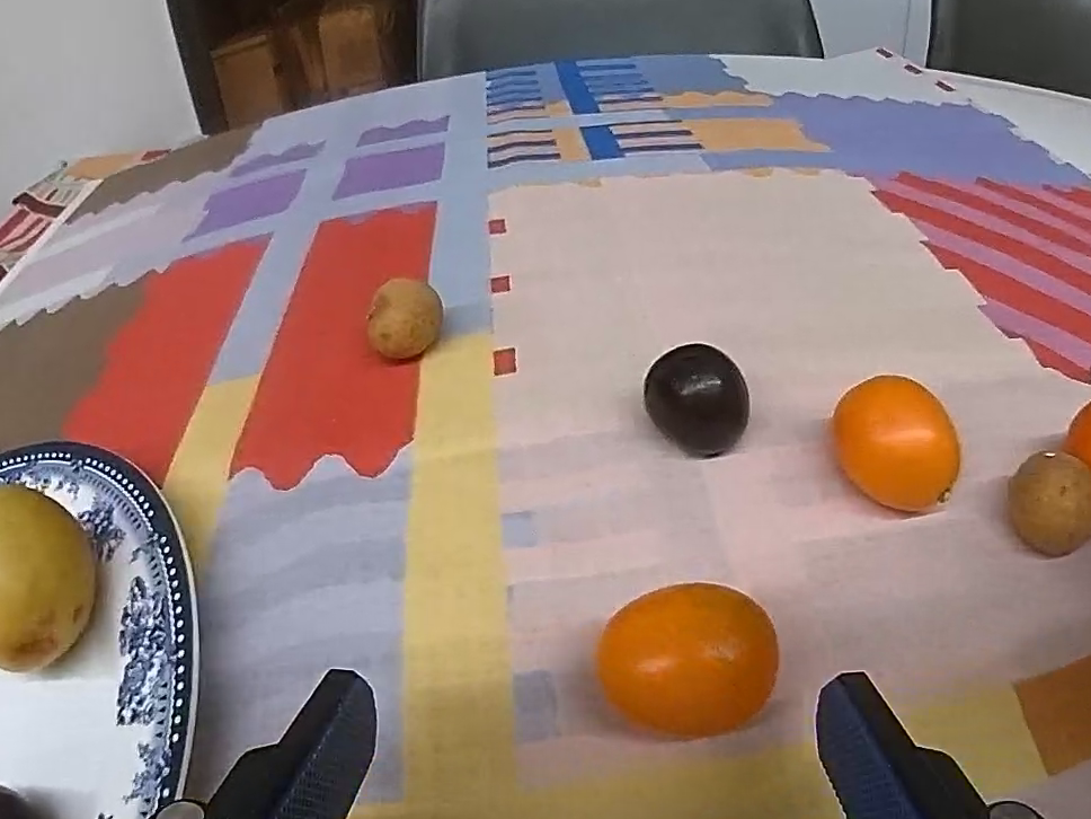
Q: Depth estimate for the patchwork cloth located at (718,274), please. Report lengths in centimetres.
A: Depth: 25.1 centimetres.
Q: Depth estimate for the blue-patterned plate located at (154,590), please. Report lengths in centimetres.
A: Depth: 15.1 centimetres.
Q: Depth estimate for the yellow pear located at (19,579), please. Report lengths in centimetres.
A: Depth: 12.4 centimetres.
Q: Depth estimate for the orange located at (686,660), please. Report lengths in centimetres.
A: Depth: 12.2 centimetres.
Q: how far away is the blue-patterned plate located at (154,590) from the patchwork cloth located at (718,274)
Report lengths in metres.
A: They're about 0.217 metres apart.
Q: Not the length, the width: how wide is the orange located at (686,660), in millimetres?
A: It measures about 36 millimetres.
